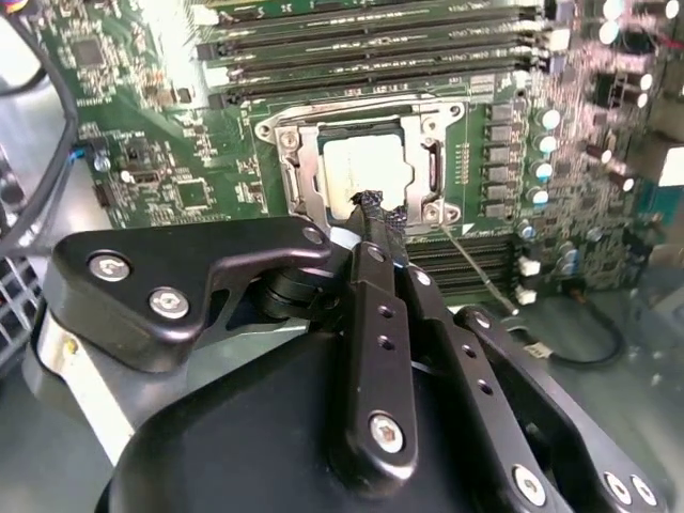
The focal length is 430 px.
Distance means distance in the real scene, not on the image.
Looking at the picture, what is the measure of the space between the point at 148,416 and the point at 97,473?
0.551ft

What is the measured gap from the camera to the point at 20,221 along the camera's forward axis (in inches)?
6.90

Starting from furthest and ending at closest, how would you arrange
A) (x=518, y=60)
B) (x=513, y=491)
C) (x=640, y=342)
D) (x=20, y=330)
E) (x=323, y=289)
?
(x=20, y=330) → (x=640, y=342) → (x=518, y=60) → (x=323, y=289) → (x=513, y=491)

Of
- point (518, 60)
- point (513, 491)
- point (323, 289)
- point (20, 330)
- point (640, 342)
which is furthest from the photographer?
point (20, 330)

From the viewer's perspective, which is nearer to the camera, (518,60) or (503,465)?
(503,465)

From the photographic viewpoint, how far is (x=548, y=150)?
0.681 ft

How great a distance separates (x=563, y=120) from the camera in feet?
0.69

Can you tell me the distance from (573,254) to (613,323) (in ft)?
0.14

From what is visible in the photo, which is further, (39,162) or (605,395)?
(39,162)

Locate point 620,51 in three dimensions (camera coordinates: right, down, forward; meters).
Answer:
(0.129, -0.093, 0.193)

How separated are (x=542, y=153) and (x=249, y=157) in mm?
150

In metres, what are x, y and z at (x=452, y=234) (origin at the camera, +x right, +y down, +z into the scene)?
(0.064, -0.011, 0.241)

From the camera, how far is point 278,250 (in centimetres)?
10.0

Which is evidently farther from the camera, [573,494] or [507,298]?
[507,298]

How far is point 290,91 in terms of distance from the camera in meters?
0.20

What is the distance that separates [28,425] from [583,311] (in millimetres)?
312

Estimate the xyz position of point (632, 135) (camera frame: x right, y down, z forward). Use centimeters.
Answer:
(14.7, -6.0, 21.1)

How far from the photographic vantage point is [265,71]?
0.19 m

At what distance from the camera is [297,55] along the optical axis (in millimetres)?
191

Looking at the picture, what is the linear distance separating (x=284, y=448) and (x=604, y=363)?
0.679 ft

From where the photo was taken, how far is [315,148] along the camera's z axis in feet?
0.68

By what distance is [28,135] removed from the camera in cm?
22.5
